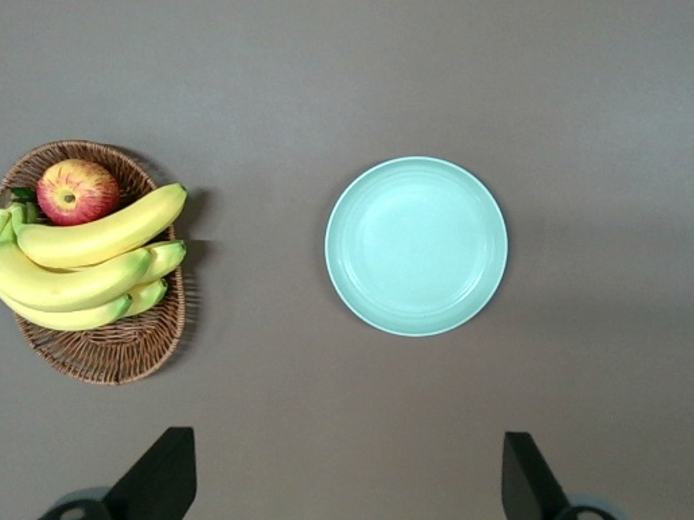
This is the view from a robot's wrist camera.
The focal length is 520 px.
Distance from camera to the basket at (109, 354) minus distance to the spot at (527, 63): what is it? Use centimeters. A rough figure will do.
The basket at (109, 354) is 9cm farther back.

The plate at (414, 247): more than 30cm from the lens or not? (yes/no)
Yes.

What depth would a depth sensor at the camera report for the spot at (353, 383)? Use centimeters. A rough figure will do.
The depth is 63cm.

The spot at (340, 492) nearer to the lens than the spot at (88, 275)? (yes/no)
No.

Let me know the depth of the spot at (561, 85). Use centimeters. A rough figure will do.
54cm.

